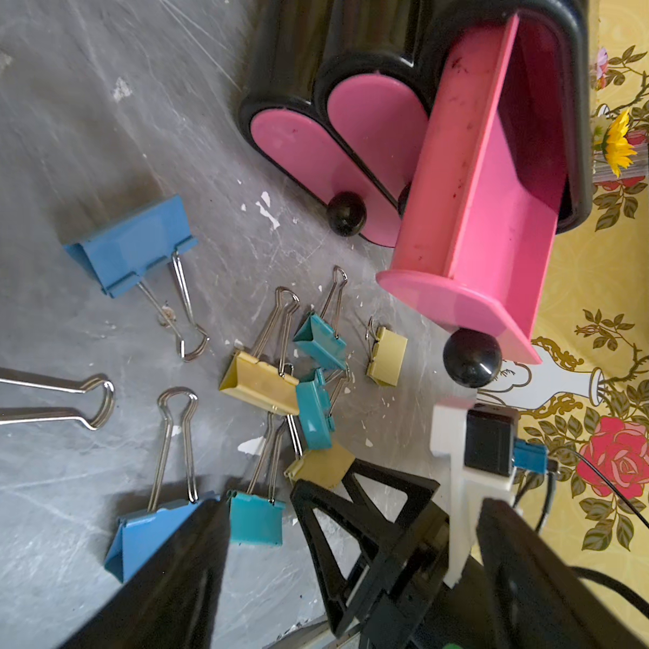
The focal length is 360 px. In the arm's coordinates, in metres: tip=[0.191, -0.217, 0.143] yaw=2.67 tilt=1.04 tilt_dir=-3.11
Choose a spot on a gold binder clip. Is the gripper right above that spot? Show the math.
Gold binder clip: pixel (260, 384)
Spot straight below the gripper: (107, 423)
Offset right in the picture ≈ 0.084 m
Offset up in the picture ≈ 0.004 m
Picture right, in the arm's axes = (cos(yaw), sin(yaw)) = (cos(2.67), sin(2.67)) = (-0.891, 0.454)
Picture up, in the arm's axes = (-sin(yaw), cos(yaw)) = (-0.454, -0.891)
Move = offset right × picture right + offset up × picture up = 0.084 × (-0.891, 0.454) + 0.004 × (-0.454, -0.891) = (-0.077, 0.035) m
Target = tip + move = (0.191, -0.217) + (-0.077, 0.035) = (0.114, -0.182) m
Distance to move = √((-0.077)² + 0.035²) = 0.085 m
Lined up (within 0.02 m)? 0.085 ≥ 0.02, so no
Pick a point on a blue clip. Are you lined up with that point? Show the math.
Blue clip: pixel (318, 341)
Spot straight below the gripper: (107, 423)
Offset right in the picture ≈ 0.140 m
Offset up in the picture ≈ 0.025 m
Picture right, in the arm's axes = (cos(yaw), sin(yaw)) = (cos(2.67), sin(2.67)) = (-0.891, 0.454)
Picture up, in the arm's axes = (-sin(yaw), cos(yaw)) = (-0.454, -0.891)
Move = offset right × picture right + offset up × picture up = 0.140 × (-0.891, 0.454) + 0.025 × (-0.454, -0.891) = (-0.136, 0.041) m
Target = tip + move = (0.191, -0.217) + (-0.136, 0.041) = (0.055, -0.176) m
Distance to move = √((-0.136)² + 0.041²) = 0.142 m
Lined up (within 0.02 m)? 0.142 ≥ 0.02, so no
